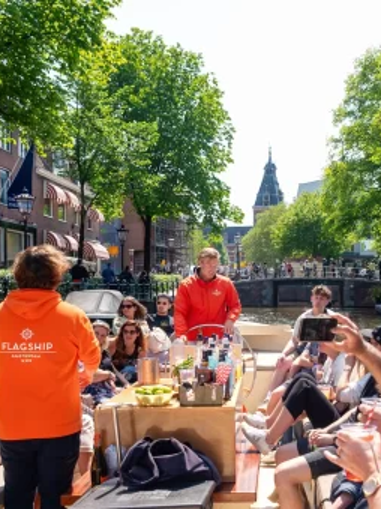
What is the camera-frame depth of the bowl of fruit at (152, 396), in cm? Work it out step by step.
Opposite edges: (134, 395), (174, 392)
Physical span across the line of sight ≈ 20.1 cm
Span in the image = √((174 - 134)² + (395 - 392)²) = 40 px
Focal length ≈ 640 px
Depth = focal length · physical span / span in the image = 640 · 20.1 / 40 = 321.6 cm
